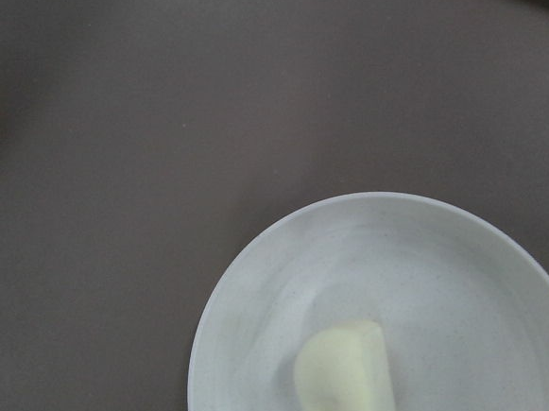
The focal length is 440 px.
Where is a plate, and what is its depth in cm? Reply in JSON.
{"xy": [489, 354], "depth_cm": 22.0}
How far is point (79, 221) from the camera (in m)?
0.312
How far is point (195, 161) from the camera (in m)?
0.298
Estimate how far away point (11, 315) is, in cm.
31.0
